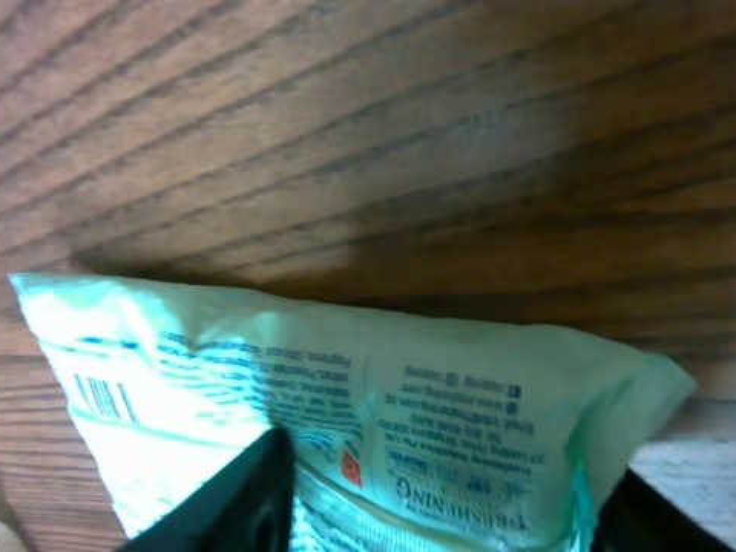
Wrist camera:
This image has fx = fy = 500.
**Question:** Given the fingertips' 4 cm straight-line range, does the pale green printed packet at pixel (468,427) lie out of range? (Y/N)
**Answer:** N.

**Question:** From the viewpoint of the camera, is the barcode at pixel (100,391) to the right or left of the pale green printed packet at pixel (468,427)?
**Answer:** Left.

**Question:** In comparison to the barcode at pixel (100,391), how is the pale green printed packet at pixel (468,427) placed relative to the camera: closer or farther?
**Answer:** Closer.

